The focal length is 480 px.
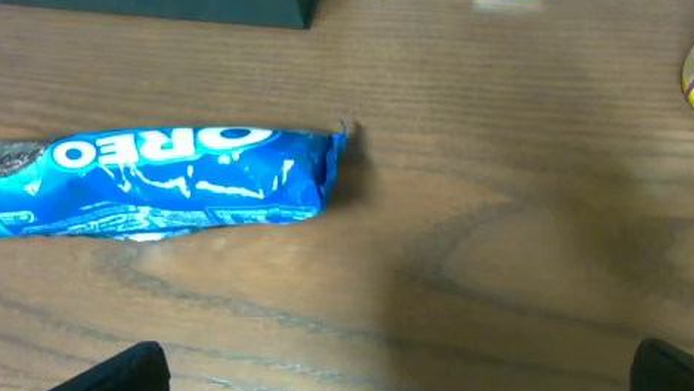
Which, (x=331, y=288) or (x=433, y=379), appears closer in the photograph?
(x=433, y=379)

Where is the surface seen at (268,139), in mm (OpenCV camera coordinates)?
(-30, -22, 191)

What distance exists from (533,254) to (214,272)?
141 mm

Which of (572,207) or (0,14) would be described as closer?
(572,207)

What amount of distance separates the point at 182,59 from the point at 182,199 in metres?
0.112

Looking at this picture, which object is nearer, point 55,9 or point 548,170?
point 548,170

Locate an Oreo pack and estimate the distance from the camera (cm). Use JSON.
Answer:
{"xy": [132, 174], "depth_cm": 19.1}

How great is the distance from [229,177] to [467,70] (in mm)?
134

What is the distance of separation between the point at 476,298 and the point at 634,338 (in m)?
0.065

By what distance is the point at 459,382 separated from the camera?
0.186m

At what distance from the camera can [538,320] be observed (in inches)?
7.51

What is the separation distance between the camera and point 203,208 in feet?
0.635

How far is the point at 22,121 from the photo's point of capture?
0.267 m

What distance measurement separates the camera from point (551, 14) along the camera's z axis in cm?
25.1

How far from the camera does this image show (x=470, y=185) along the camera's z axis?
21.9cm

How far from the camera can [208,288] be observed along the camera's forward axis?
21.6cm

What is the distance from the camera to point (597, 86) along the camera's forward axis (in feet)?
0.755

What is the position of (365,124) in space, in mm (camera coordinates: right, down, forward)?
(10, -35, 239)
